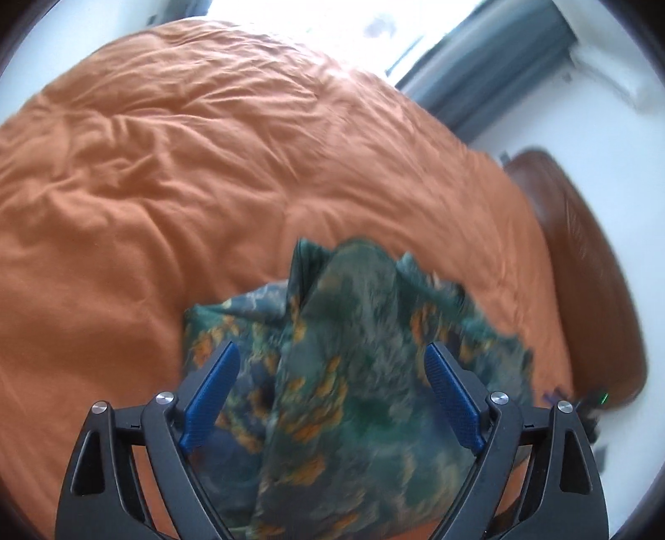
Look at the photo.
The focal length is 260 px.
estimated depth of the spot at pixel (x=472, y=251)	59 centimetres
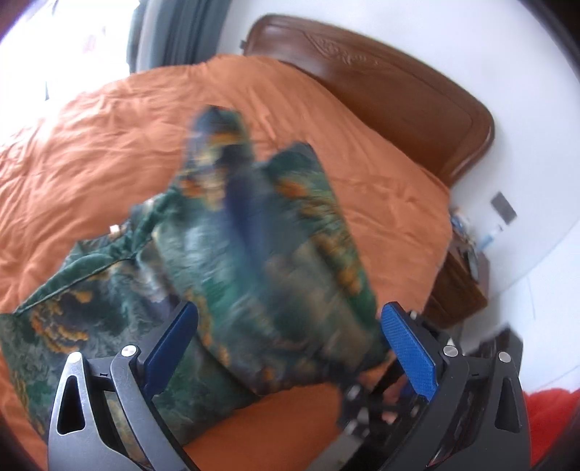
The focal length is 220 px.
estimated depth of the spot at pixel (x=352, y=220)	53 centimetres
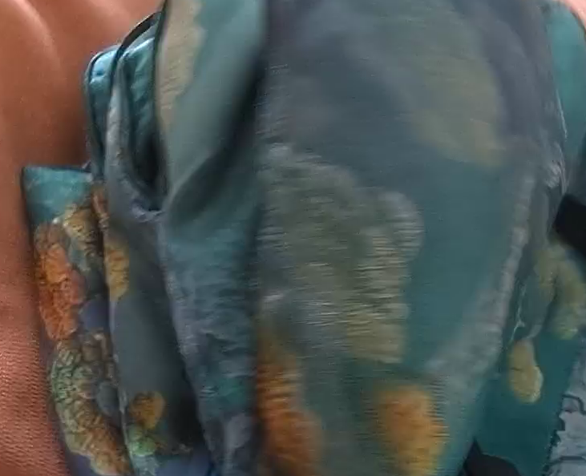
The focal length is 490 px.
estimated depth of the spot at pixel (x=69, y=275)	12 centimetres
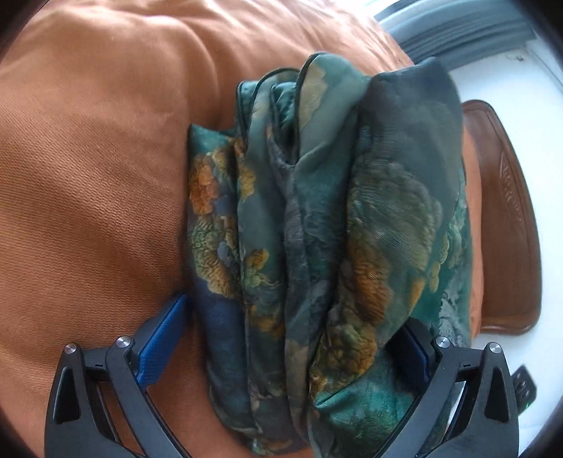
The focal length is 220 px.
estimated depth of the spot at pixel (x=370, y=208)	7 centimetres
